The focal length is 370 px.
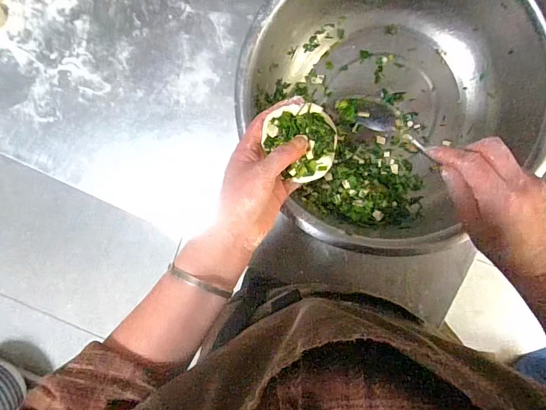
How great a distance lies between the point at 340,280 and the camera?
525mm

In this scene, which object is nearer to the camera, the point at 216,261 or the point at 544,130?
the point at 216,261

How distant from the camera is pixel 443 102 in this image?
19.08 inches

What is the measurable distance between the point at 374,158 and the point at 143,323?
35.3cm

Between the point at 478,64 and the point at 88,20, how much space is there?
0.532 metres

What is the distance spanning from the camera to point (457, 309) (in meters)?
1.233

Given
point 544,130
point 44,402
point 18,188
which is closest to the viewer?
point 44,402

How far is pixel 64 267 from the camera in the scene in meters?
1.452

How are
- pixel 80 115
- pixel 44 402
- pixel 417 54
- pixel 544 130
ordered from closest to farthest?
pixel 44 402 < pixel 544 130 < pixel 417 54 < pixel 80 115

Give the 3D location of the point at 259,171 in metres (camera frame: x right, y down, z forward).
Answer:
(-0.011, -0.028, 0.313)

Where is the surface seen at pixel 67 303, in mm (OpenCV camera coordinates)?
(-802, 385, 1440)

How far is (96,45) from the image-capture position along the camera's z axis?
531mm

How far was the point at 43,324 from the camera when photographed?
1478mm

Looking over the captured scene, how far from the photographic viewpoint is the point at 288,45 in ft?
1.535

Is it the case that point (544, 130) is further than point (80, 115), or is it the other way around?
point (80, 115)

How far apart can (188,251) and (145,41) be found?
1.186 ft

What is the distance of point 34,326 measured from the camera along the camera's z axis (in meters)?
1.490

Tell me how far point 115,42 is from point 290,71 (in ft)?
0.844

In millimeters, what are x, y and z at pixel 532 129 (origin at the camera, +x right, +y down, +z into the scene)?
(284, -82, 402)

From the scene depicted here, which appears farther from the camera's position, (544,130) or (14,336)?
(14,336)

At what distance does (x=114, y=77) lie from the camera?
0.535 meters

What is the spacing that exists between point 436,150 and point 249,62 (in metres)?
0.224

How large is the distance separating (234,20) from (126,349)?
431mm
